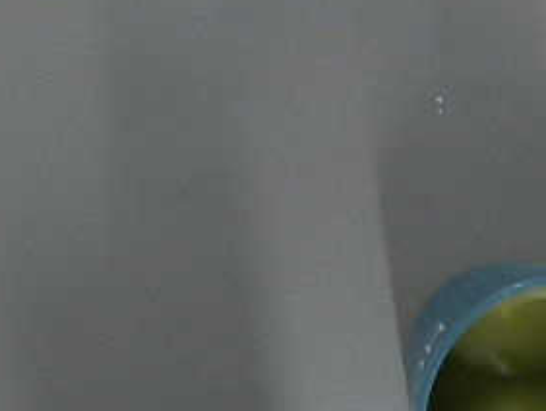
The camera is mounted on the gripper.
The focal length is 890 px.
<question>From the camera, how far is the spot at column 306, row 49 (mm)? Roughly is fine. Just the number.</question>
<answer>340</answer>
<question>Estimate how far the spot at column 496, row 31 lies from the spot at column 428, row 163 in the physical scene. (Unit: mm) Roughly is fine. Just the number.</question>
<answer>56</answer>
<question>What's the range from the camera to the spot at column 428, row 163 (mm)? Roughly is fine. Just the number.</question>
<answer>337</answer>
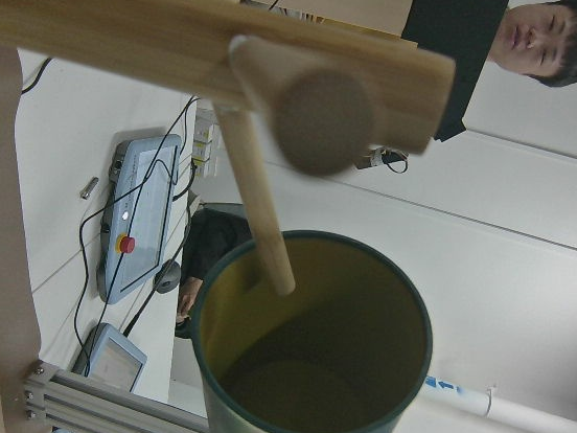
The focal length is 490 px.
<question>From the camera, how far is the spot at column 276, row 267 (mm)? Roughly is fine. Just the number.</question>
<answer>163</answer>
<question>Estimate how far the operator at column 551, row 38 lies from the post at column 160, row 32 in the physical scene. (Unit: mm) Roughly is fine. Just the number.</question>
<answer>1308</answer>
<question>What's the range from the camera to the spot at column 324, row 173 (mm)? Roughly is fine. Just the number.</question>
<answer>77</answer>
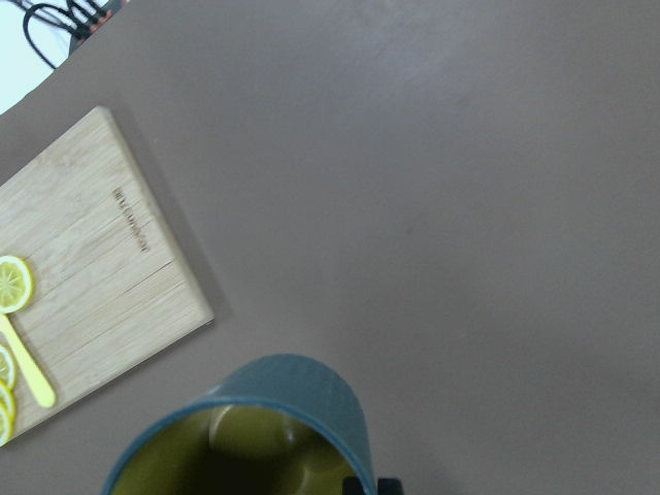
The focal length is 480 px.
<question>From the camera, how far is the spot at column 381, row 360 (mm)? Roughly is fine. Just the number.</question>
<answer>404</answer>
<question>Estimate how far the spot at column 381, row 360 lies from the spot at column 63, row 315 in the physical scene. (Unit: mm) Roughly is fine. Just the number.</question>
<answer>326</answer>
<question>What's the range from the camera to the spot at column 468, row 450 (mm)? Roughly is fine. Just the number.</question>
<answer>383</answer>
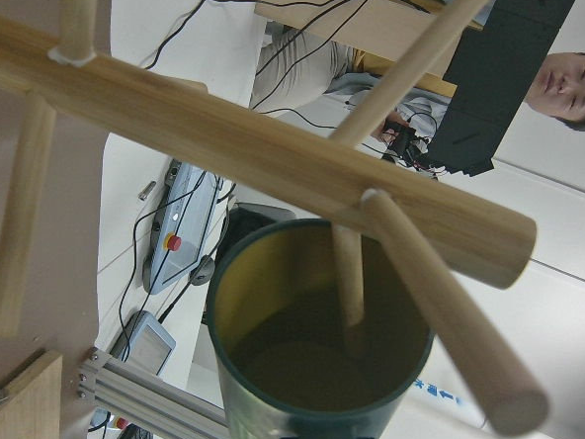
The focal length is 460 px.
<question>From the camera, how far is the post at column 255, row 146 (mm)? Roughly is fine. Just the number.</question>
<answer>138</answer>
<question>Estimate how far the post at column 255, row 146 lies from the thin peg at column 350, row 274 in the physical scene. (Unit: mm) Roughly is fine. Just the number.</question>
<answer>59</answer>
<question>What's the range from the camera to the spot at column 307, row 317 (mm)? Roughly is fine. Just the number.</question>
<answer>204</answer>
